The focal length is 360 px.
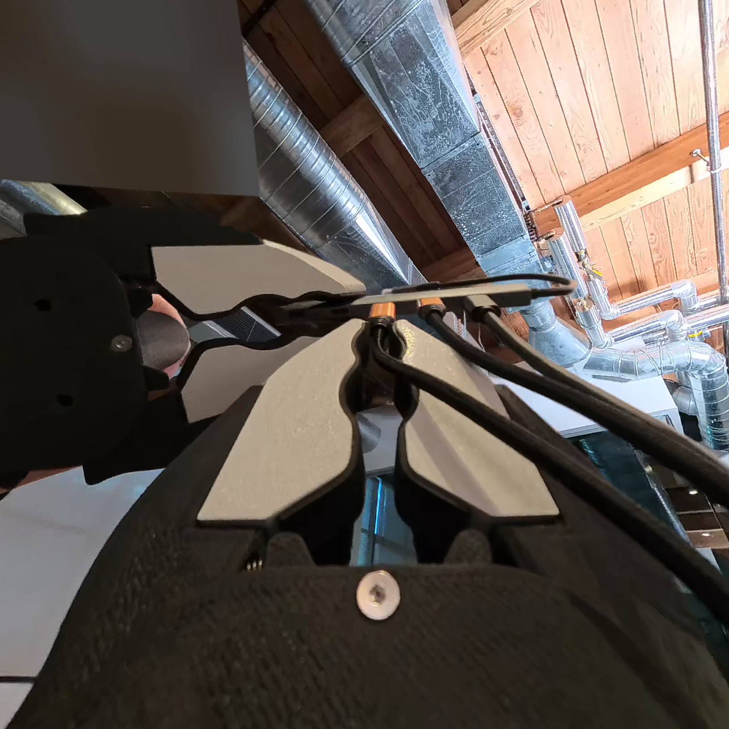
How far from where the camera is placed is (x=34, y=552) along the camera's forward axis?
2.305 m

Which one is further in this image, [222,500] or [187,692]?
[222,500]

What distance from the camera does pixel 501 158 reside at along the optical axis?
83.23 inches

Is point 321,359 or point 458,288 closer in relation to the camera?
point 321,359

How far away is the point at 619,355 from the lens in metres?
2.490

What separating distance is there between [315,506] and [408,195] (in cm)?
269.5

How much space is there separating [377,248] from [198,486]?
2.054 meters

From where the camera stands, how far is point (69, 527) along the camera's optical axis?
245.1 centimetres

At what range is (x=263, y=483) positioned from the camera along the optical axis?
0.238 feet

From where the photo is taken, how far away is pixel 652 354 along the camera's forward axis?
2.364 metres

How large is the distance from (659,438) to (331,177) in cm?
196.9

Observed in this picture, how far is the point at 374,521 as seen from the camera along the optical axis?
4709 mm

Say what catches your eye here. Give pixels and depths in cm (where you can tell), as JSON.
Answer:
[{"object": "orange plug", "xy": [382, 310]}, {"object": "thin black lead", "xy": [528, 277]}, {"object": "wooden plank ceiling", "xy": [607, 97], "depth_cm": 185.0}, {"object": "black cable", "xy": [450, 398]}, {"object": "black plug", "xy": [478, 307], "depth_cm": 14.2}]

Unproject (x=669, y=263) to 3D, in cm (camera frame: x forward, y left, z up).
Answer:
(259.9, -234.6, 78.4)

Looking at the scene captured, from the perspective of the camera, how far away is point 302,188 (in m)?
1.767

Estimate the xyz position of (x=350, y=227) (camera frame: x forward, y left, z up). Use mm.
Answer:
(1902, 69, 746)

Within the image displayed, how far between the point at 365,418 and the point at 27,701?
3.959 m
